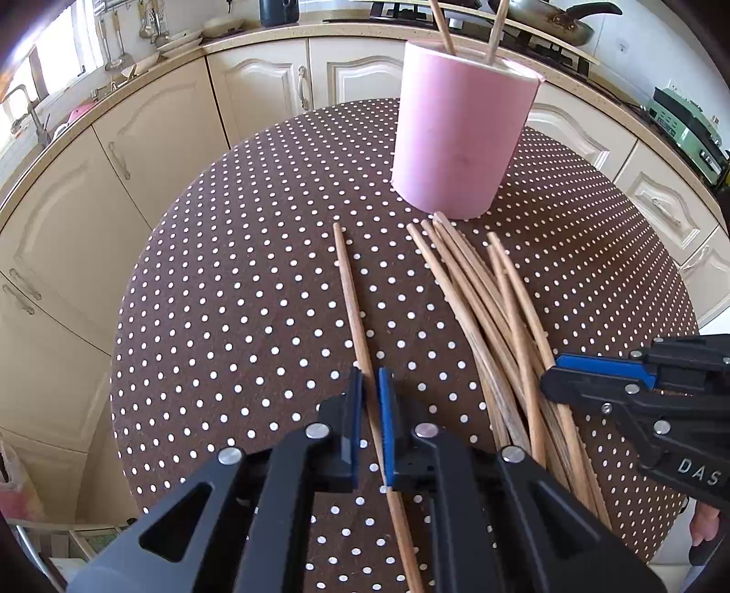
**Question:** At what distance from the camera does the lone chopstick appear (inches)? Leave out the unit. It may not be in the frame, in which case answer "absent".
**Answer:** 5.8

**Question:** Taking depth into account, what's the distance between the dotted counter at pixel (228, 319) and the spot at (485, 144) (inches)? Leave out the unit. It may not be in the frame, in which case answer "absent".
**Answer:** 6.8

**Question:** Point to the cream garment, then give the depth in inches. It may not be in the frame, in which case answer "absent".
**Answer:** absent

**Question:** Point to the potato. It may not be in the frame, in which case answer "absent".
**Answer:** absent

